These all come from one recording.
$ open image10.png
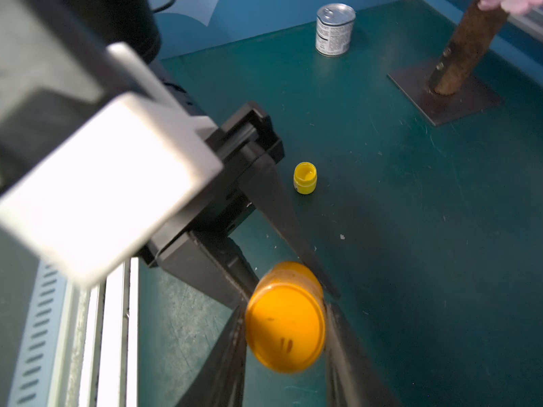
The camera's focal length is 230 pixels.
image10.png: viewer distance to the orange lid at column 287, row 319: 87 millimeters.
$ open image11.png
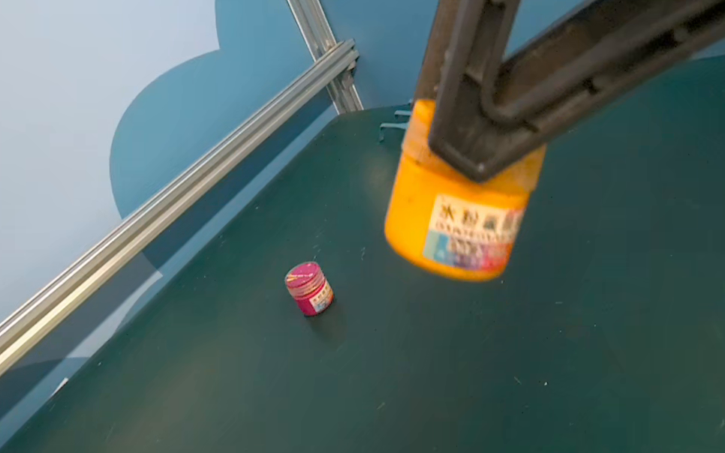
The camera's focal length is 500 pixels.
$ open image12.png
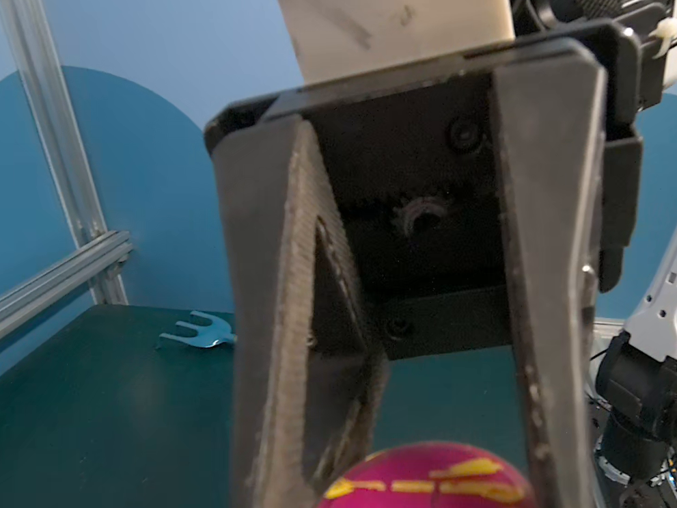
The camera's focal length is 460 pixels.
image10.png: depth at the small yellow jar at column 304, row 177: 316 millimeters.
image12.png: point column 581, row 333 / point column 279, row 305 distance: 45 millimeters.
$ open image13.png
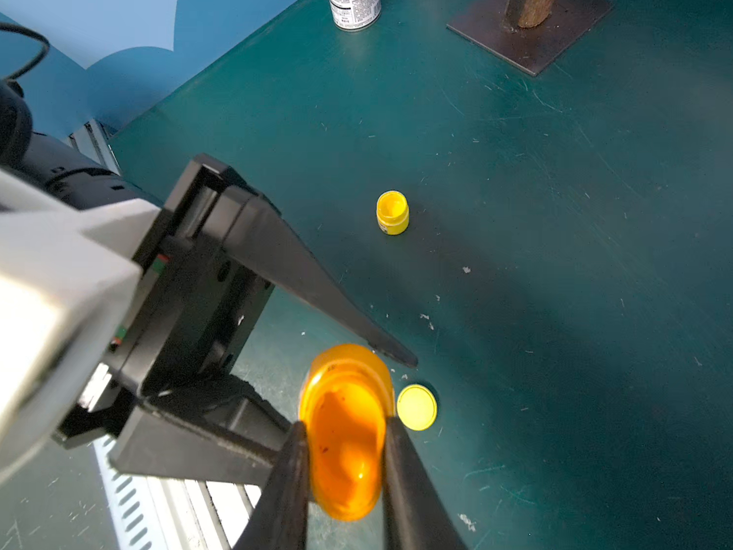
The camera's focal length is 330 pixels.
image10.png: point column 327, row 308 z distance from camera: 92 millimeters.
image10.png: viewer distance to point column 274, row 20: 523 millimeters.
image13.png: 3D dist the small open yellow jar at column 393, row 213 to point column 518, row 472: 231 millimeters.
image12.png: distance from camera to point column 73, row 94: 698 millimeters.
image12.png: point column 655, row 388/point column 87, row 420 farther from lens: Point column 87, row 420.
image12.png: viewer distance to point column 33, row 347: 670 millimeters.
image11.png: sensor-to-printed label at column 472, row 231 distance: 95 millimeters.
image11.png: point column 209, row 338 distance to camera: 481 millimeters.
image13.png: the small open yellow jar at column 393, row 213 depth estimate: 338 millimeters.
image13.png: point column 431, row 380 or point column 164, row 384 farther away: Point column 431, row 380.
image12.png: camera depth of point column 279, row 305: 74 millimeters.
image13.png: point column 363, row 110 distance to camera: 425 millimeters.
